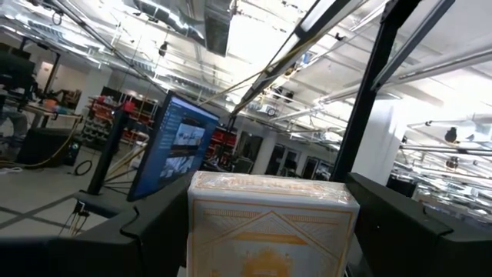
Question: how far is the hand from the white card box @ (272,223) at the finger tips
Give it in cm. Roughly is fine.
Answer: 2 cm

